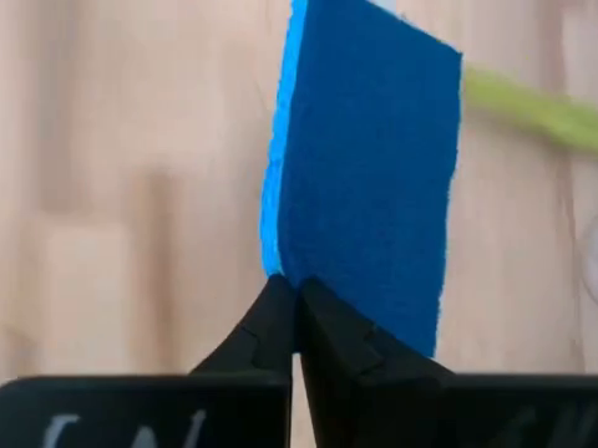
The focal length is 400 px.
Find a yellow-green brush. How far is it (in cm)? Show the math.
Location: (584, 128)
Edge pixels: (553, 138), (568, 97)
Span in pixels = sqrt((568 - 553)^2 + (138 - 97)^2) = 44 px
True span: about 2.4 cm
Distance from the camera = focal length * true span / span in pixels = 400 * 2.4 / 44 = 21.8 cm
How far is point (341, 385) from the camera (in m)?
0.065
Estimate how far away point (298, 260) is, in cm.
10.7
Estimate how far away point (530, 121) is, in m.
0.215
